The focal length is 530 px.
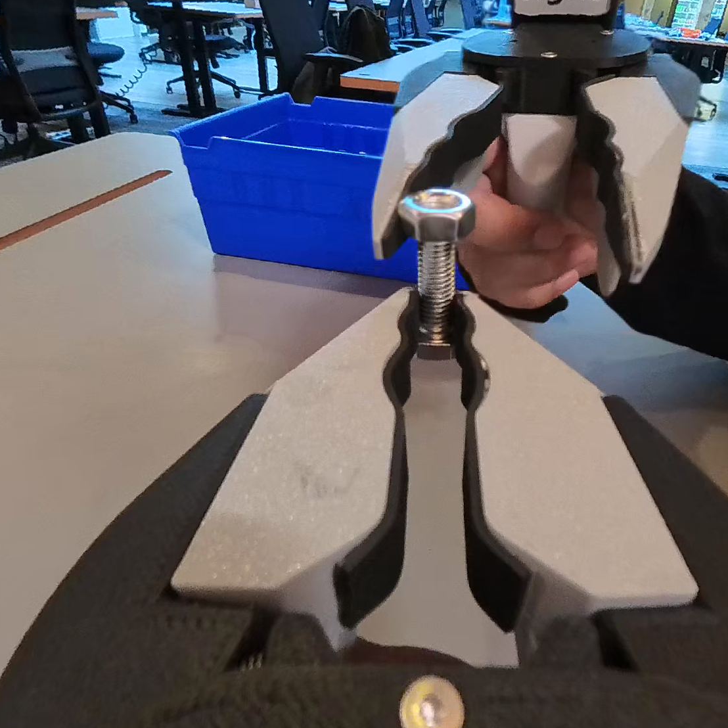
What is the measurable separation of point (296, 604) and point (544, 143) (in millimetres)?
192

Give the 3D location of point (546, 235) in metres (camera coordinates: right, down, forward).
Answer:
(0.078, -0.054, 0.209)

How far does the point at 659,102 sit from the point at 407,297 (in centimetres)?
10.7

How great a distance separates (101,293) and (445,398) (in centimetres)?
27.4

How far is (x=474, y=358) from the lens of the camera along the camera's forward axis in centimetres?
10.3

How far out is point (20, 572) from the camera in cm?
23.6

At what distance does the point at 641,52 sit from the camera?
0.569ft

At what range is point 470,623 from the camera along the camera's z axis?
0.20 m

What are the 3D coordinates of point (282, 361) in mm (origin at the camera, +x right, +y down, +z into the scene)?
(-48, -4, 351)

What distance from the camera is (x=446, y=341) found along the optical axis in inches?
5.20

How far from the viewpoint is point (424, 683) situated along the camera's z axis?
5.3cm

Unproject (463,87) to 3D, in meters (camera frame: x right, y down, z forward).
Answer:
(0.036, -0.097, 0.177)

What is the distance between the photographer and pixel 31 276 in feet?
1.47

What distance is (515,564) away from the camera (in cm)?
6.7

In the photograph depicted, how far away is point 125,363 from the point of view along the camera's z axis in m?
0.35
